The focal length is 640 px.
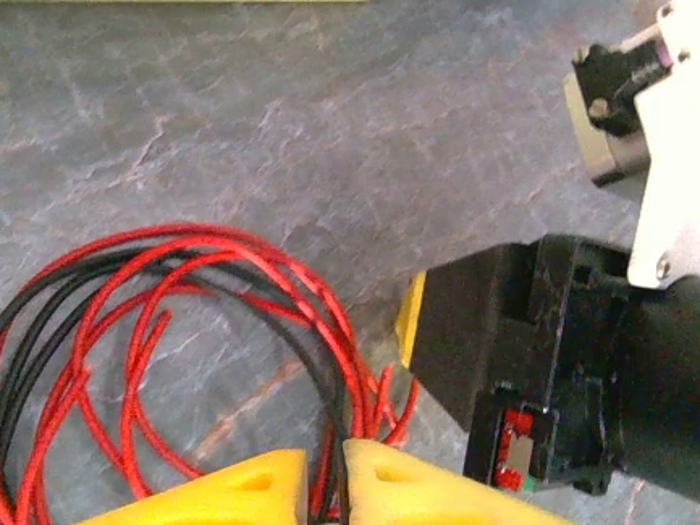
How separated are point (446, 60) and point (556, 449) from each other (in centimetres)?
20.9

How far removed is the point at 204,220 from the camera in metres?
0.21

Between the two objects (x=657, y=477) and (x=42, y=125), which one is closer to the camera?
(x=657, y=477)

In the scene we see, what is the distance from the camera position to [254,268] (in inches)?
8.73

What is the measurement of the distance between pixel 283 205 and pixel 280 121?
3.4cm

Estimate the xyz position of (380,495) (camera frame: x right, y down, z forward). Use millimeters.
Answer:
(3, 27, 75)

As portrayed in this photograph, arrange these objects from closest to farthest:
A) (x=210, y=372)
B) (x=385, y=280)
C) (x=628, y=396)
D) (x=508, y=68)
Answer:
1. (x=628, y=396)
2. (x=210, y=372)
3. (x=385, y=280)
4. (x=508, y=68)

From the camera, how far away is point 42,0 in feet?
0.64

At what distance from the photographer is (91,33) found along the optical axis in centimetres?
20.4

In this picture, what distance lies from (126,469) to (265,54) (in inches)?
6.22

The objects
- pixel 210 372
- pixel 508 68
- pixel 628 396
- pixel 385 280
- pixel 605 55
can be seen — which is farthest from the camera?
pixel 508 68

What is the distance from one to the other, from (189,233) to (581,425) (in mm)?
130

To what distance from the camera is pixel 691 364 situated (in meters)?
0.15

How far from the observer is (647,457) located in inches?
6.24

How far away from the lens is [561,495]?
29.0 cm

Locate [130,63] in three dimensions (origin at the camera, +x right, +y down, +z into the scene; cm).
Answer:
(-7.5, -6.8, 21.0)

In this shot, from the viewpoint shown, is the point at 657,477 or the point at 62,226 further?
the point at 62,226

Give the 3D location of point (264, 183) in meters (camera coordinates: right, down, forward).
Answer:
(-0.032, -0.029, 0.232)

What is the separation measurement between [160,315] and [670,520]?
11.18 inches

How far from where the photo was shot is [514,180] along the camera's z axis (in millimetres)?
319

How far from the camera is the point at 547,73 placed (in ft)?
1.17

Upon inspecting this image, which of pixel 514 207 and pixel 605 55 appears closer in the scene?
pixel 605 55
